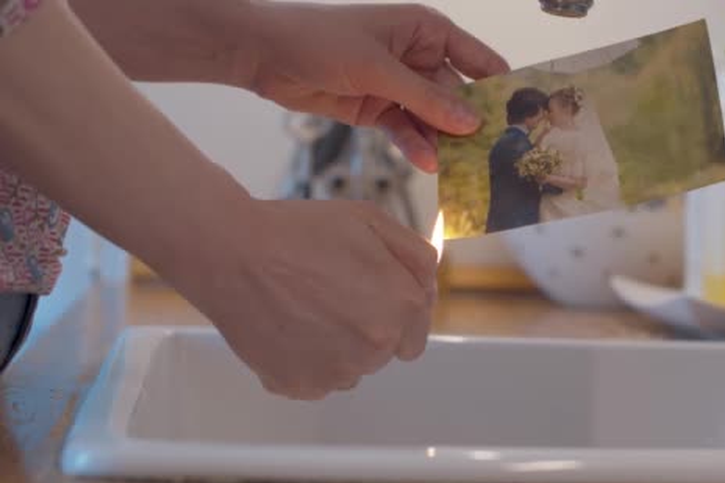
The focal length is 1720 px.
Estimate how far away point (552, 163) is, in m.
0.959
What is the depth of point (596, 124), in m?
0.955
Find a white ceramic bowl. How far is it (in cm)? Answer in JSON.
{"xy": [602, 252], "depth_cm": 142.8}
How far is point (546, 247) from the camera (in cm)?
144.1
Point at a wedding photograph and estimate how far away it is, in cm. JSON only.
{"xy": [586, 136], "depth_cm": 95.6}
